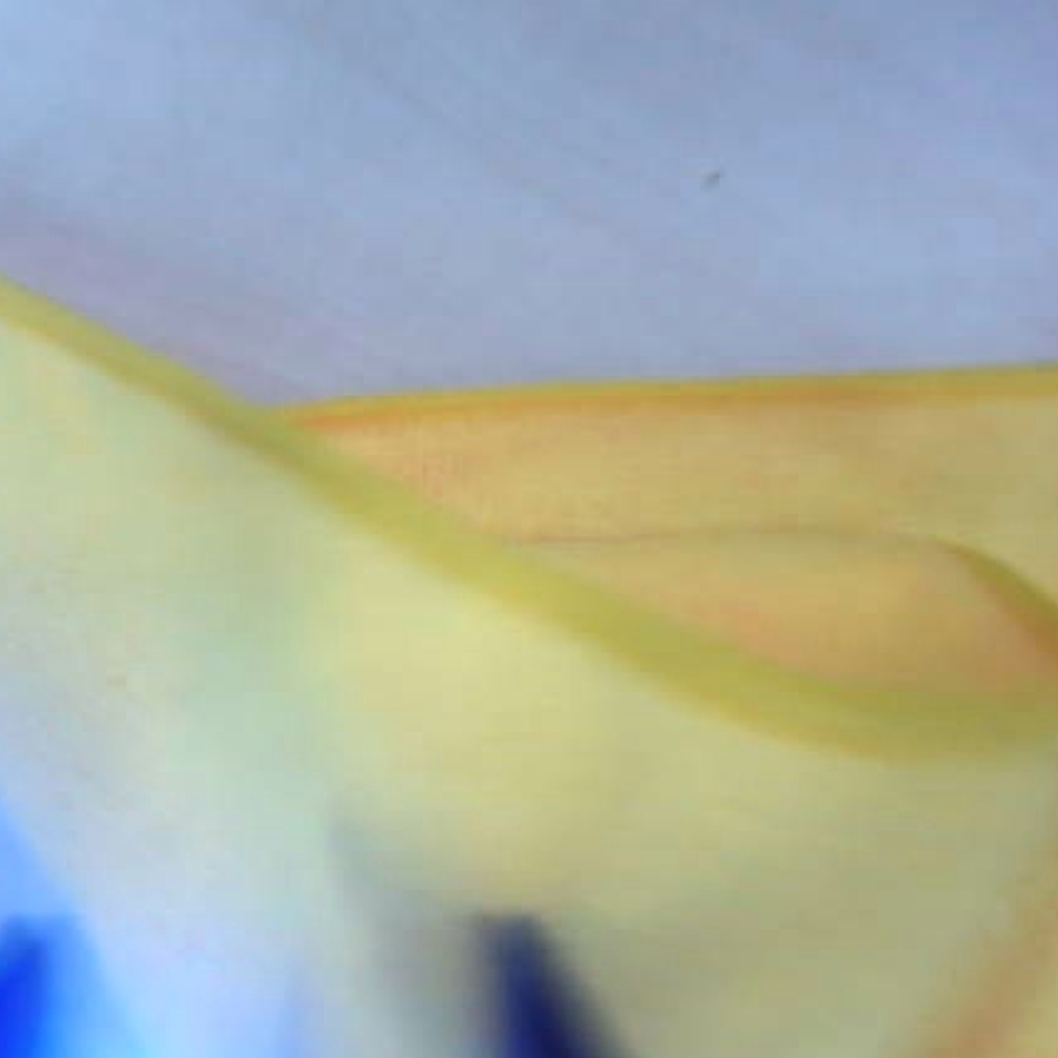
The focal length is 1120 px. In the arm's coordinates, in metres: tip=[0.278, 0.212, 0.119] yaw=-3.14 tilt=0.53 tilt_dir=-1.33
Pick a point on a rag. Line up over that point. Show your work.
Rag: at (389, 718)
Where the gripper would land: (402, 703)
Error right in the picture ≈ -0.002 m
Error up in the picture ≈ -0.003 m
Picture right, in the arm's axes = (cos(yaw), sin(yaw)) = (cos(-3.14), sin(-3.14)) = (-1.000, -0.002)
Picture up, in the arm's axes = (-sin(yaw), cos(yaw)) = (0.002, -1.000)
Move = error right * picture right + error up * picture up = -0.002 * (-1.000, -0.002) + (-0.003) * (0.002, -1.000) = (0.002, 0.003) m
Goal = tip + move = (0.278, 0.212) + (0.002, 0.003) = (0.280, 0.215) m
Distance to move = sqrt(0.002^2 + 0.003^2) = 0.004 m
Lined up to begin with (within 0.02 m)? 0.004 < 0.02, so yes
